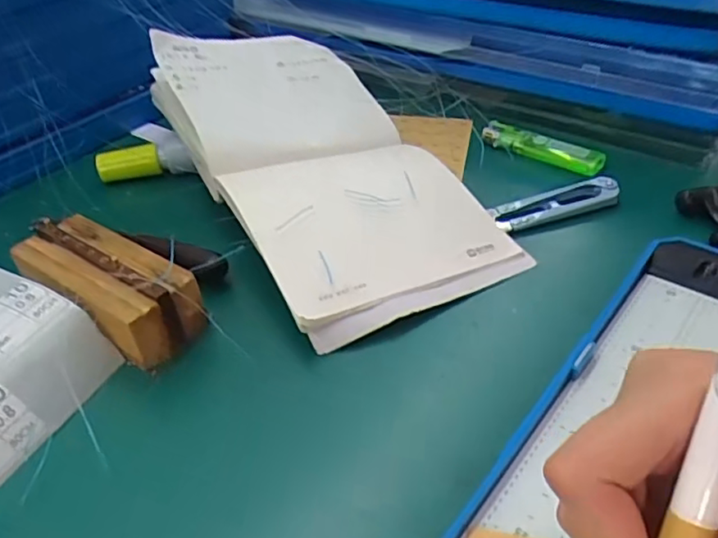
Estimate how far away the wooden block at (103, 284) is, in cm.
29.4
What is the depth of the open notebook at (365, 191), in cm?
35.7
